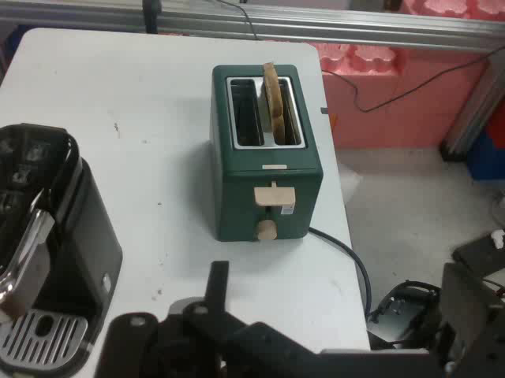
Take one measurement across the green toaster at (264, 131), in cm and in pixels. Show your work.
Physical span ≈ 26.5 cm
Opposite edges: (261, 65), (271, 238)
Apparent span = √((271 - 261)² + (238 - 65)²) = 173 px
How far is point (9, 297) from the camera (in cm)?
36.6
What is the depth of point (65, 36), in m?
0.989
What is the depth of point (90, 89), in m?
0.894
